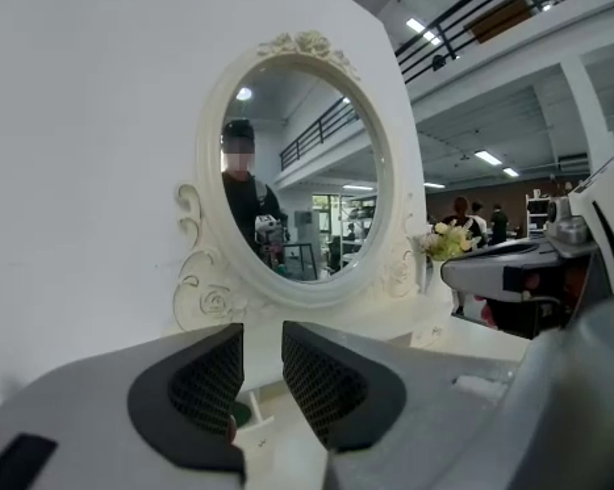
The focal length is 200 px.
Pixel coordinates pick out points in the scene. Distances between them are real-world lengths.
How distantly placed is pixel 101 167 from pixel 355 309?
660 mm

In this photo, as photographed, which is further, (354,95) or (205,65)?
(354,95)

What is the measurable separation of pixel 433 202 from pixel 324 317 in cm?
598.6

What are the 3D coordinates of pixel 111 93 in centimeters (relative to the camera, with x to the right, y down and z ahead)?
(-38.2, -30.3, 20.7)

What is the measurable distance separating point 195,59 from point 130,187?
314 millimetres

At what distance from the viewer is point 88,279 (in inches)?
9.59

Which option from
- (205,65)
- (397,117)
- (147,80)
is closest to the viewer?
(147,80)

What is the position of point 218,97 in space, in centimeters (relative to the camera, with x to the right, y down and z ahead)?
(-16.5, -29.5, 30.5)

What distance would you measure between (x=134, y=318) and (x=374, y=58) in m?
1.044

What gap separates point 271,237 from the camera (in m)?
0.413

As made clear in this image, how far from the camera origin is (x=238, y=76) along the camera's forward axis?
315 mm

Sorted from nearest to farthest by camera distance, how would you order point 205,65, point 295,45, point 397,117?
point 205,65, point 295,45, point 397,117

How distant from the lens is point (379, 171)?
0.557m

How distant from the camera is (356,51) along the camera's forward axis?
1.606 feet

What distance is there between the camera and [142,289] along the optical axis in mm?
296

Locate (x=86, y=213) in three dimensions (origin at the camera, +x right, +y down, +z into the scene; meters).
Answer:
(-0.407, -0.048, 0.228)

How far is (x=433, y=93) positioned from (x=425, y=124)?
46.5 cm

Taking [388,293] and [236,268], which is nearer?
[236,268]

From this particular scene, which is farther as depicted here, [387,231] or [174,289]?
[387,231]

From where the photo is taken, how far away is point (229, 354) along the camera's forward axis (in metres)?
0.091

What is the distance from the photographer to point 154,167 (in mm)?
276

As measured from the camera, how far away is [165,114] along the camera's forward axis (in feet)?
0.878

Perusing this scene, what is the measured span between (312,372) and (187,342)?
58 millimetres
